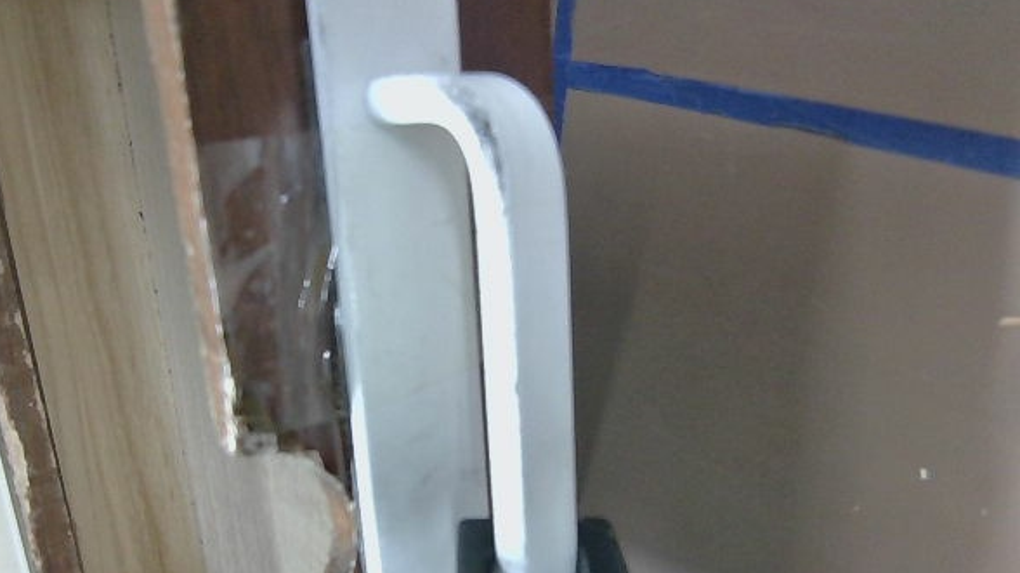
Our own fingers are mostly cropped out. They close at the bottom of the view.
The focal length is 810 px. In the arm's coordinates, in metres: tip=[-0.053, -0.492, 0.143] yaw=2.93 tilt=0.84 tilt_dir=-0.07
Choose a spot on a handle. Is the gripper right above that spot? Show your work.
Handle: pixel (516, 349)
Going straight down, the gripper lands at: (871, 389)
Error right in the picture: about 0.013 m (as if seen from straight overhead; perspective puts the point's pixel left of the landing spot)
Error up in the picture: about 0.050 m
Picture right, in the arm's axes = (cos(yaw), sin(yaw)) = (cos(2.93), sin(2.93)) = (-0.978, 0.210)
Picture up, in the arm's axes = (-sin(yaw), cos(yaw)) = (-0.210, -0.978)
Move = error right * picture right + error up * picture up = 0.013 * (-0.978, 0.210) + 0.050 * (-0.210, -0.978) = (-0.023, -0.046) m
Target = tip + move = (-0.053, -0.492) + (-0.023, -0.046) = (-0.076, -0.538) m
Length of the move = sqrt((-0.023)^2 + (-0.046)^2) = 0.051 m
Lined up (within 0.02 m)? 0.051 >= 0.02, so no
